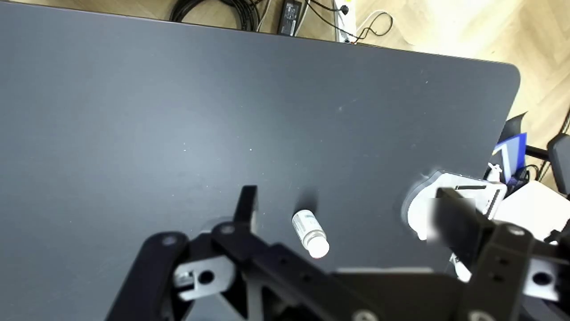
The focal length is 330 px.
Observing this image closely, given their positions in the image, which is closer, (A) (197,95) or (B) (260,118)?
(A) (197,95)

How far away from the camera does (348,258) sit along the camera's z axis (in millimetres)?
828

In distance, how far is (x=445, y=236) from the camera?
5.82 inches

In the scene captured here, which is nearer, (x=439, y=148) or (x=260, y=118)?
(x=260, y=118)

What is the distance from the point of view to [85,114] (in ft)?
1.731

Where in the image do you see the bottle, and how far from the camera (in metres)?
(310, 232), 0.647 metres

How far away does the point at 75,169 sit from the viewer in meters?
0.558

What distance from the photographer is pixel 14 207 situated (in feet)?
1.829

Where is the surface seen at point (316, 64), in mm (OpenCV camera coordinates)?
(55, -179, 601)

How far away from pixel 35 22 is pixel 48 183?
0.258 meters

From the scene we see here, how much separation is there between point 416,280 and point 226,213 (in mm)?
609

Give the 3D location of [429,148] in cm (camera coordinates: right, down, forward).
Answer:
(33.0, -3.1, 75.4)

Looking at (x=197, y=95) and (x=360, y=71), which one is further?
(x=360, y=71)

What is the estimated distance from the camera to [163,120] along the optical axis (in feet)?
1.851

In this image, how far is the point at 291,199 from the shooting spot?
2.315 feet

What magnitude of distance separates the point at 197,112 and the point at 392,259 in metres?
0.634

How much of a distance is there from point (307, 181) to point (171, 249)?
601mm

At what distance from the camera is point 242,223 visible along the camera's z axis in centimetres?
12.1
